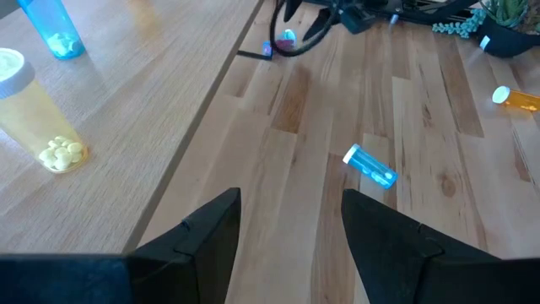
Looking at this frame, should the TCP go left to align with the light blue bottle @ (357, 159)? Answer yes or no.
No
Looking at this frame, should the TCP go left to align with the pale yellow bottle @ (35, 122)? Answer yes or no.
Yes
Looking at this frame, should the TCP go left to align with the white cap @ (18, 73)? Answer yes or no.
Yes
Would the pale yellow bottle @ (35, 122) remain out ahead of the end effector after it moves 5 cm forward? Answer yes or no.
No
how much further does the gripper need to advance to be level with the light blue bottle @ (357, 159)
21.4 cm
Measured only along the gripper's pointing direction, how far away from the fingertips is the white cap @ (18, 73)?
1.4 cm
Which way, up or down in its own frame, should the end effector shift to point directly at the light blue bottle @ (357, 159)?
Down
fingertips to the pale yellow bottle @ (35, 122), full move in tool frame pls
Left 11.7 cm, up 2.7 cm and forward 2.3 cm
